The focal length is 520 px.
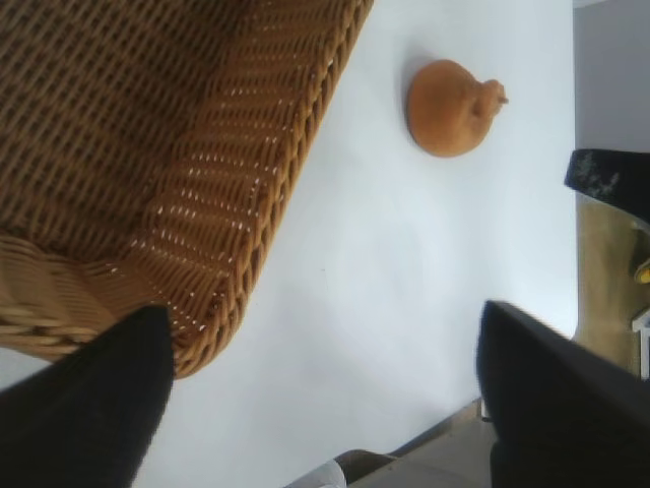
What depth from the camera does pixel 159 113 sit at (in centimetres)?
29.2

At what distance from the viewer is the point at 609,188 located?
317 millimetres

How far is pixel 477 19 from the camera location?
0.534 m

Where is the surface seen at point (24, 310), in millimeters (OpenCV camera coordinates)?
(-103, 27, 177)

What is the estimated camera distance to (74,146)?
0.262 m

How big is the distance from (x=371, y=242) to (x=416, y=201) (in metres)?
0.069

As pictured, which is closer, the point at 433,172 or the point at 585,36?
the point at 433,172

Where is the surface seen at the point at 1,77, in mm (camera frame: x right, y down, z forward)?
(-149, -69, 239)

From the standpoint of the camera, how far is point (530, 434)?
0.328 ft

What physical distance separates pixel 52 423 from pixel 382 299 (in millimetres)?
394

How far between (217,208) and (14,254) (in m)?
0.090

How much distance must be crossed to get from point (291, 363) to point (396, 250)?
0.141 metres

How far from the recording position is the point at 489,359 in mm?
119

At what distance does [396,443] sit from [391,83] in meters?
0.320

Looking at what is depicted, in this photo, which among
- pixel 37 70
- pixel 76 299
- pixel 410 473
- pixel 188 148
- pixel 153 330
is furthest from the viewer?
pixel 410 473

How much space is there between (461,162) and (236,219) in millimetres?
333

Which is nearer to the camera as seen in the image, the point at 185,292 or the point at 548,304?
the point at 185,292

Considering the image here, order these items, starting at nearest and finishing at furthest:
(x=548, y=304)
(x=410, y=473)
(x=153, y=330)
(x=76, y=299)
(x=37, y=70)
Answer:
1. (x=153, y=330)
2. (x=76, y=299)
3. (x=37, y=70)
4. (x=410, y=473)
5. (x=548, y=304)

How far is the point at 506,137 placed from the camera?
22.91 inches

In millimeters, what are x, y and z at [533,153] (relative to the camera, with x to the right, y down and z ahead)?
(240, -92, 625)

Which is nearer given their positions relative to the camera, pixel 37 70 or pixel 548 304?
pixel 37 70

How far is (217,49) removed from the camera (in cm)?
31.1

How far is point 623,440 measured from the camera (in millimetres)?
70
